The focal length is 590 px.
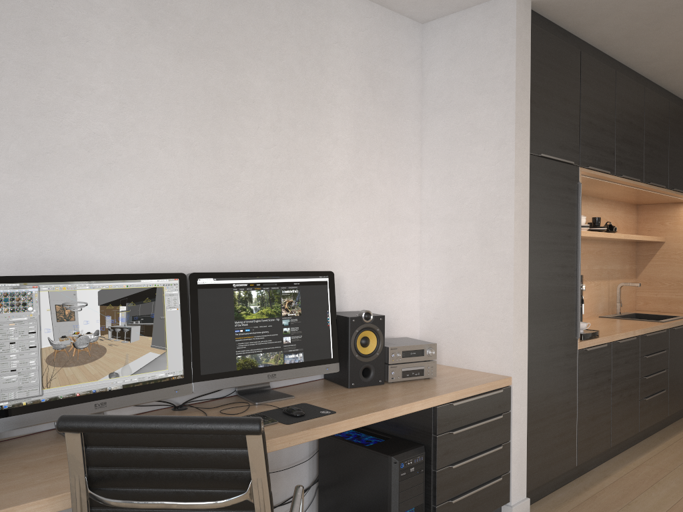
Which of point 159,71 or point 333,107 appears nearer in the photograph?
point 159,71

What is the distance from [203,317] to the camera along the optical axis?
90.7 inches

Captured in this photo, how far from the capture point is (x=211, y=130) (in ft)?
8.06

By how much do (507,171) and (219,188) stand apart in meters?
1.47

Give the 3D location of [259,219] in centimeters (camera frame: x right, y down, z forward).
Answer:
(-37, -16, 263)

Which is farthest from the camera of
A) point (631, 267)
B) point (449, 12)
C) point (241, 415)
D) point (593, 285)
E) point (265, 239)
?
point (631, 267)

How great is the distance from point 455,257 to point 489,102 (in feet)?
2.75

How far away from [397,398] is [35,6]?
1.99 m

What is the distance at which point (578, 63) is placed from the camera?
3.50 m

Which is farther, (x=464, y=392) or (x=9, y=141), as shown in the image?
(x=464, y=392)

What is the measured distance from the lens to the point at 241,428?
130cm

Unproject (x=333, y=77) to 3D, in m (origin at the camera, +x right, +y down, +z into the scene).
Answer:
(-0.04, -0.89, 2.94)

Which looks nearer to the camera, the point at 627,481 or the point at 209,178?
the point at 209,178

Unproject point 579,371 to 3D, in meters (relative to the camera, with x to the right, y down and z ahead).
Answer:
(1.43, 0.69, 3.54)

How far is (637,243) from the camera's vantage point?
18.9 ft

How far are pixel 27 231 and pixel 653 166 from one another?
417 centimetres

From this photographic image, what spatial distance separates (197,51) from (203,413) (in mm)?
1445

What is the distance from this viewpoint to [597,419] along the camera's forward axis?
3715mm

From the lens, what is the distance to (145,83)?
225 centimetres

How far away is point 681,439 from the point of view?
4.45 meters

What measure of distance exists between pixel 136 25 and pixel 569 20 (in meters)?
2.39

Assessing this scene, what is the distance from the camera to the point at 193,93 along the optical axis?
7.87 feet

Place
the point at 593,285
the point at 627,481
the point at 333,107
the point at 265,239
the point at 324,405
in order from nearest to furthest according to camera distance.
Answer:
1. the point at 324,405
2. the point at 265,239
3. the point at 333,107
4. the point at 627,481
5. the point at 593,285
